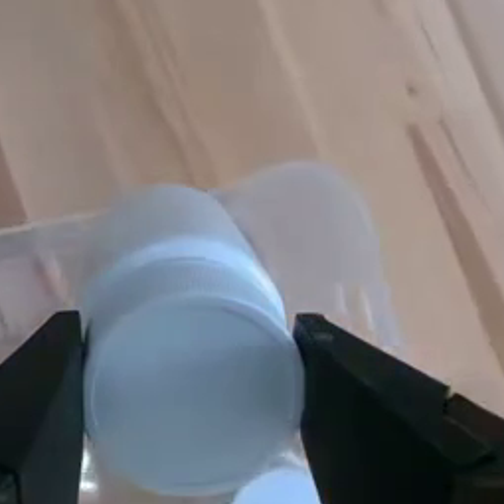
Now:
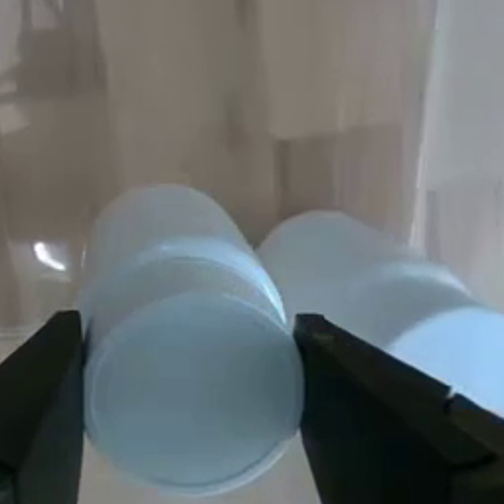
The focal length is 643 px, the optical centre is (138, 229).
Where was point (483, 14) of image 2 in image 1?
[302, 265]
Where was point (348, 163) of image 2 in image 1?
hidden
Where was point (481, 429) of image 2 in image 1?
on the gripper
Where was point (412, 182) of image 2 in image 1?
hidden
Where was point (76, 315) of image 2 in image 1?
on the gripper
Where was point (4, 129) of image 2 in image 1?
hidden
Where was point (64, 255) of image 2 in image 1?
hidden
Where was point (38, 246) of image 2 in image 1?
hidden
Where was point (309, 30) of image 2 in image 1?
hidden
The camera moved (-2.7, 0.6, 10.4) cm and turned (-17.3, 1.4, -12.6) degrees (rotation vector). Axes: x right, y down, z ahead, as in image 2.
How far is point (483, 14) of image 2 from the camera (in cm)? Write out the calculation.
Same point in image 1: (302, 265)
Lens distortion: small
Corrected for the turn = (302, 265) rotated by (17.3, -1.4, 12.6) degrees = (298, 104)
Disparity in x = 298 - 483 = -185 px
Pixels from centre = 298 - 138 = 160 px
Depth = (focal length × move right - pixels from centre × move ahead) / disparity = (643 × (-2.7) - 160 × 10.4) / (-185) = (-1736.1 - 1664) / (-185) = -3400.1 / (-185) = 18.4 cm
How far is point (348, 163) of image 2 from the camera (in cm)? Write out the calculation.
Same point in image 1: hidden, so can't triangulate
Depth ≈ 18.6 cm
